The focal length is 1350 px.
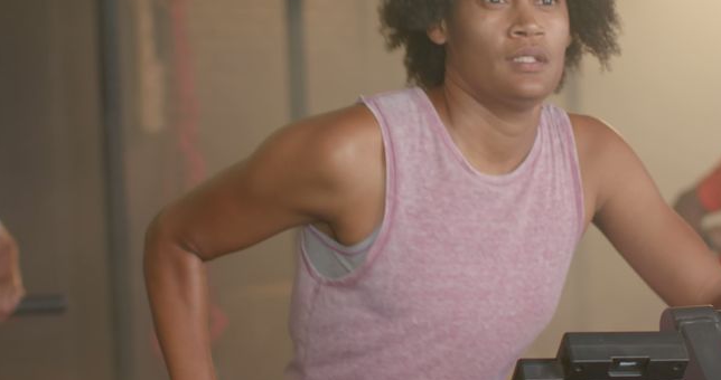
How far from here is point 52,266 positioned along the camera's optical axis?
6.34m

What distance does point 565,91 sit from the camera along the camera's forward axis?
5316 mm

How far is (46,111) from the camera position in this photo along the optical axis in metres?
6.55

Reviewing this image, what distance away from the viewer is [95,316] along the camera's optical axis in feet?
20.7

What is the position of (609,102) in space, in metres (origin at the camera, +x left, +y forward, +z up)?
(-0.95, 5.10, 0.34)

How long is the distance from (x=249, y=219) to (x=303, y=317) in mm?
154

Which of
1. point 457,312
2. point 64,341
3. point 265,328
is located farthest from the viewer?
point 64,341

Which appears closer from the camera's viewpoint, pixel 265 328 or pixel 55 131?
pixel 265 328

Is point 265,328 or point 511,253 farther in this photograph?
point 265,328

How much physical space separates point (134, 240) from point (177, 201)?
12.0 ft

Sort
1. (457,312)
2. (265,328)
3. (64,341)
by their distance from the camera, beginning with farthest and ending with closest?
(64,341), (265,328), (457,312)

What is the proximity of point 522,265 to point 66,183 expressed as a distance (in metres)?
5.08

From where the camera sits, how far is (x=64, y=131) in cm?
653

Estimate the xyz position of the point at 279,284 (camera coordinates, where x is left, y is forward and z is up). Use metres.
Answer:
(0.32, 5.42, -0.38)

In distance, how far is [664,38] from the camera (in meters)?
4.91

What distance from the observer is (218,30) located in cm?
545

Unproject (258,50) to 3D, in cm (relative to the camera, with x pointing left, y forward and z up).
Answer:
(41, 545, 56)

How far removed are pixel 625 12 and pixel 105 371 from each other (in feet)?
9.11

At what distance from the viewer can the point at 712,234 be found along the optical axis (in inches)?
131

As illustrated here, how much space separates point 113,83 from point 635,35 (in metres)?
1.96

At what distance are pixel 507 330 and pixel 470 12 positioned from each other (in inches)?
16.0

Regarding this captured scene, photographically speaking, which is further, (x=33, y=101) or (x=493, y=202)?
(x=33, y=101)

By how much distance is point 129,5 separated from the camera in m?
5.75
